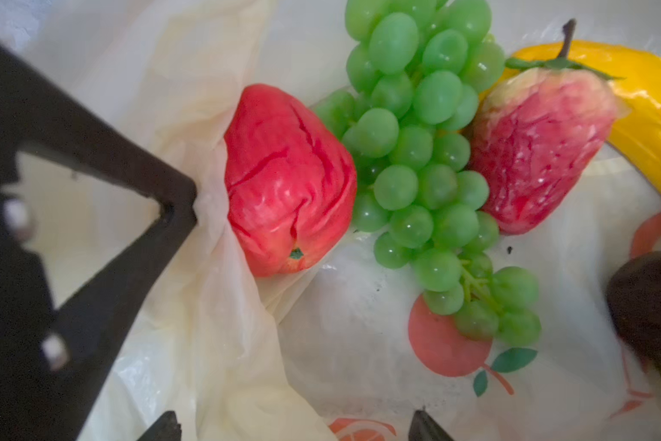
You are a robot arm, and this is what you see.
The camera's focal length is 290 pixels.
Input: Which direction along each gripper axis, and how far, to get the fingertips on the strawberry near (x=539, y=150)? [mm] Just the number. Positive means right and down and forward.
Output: (109, -72, 69)
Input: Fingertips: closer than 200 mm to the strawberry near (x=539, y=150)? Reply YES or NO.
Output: YES
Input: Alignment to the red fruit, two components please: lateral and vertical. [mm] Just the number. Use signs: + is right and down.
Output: (-1, -68)
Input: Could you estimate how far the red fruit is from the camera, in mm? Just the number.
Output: 97
